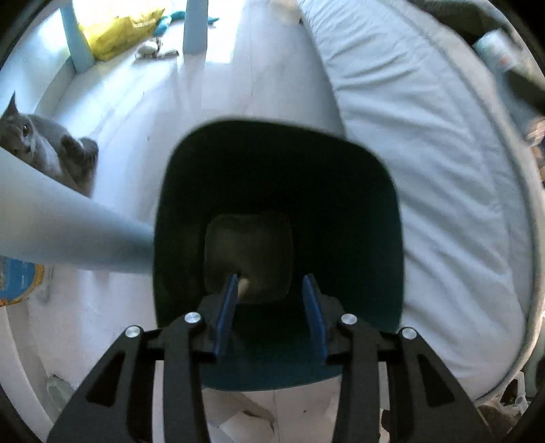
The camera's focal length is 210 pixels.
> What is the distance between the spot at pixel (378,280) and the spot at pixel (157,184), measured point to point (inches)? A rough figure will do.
The distance is about 17 inches.
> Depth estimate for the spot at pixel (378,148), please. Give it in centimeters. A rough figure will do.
25 centimeters or so.
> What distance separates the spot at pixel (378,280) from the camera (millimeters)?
Depth: 212 millimeters.
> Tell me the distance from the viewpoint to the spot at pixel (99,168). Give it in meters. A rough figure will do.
It's 0.36 meters away.
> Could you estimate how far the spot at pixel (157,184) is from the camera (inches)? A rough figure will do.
Looks like 16 inches.
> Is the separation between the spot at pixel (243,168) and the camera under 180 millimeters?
nope
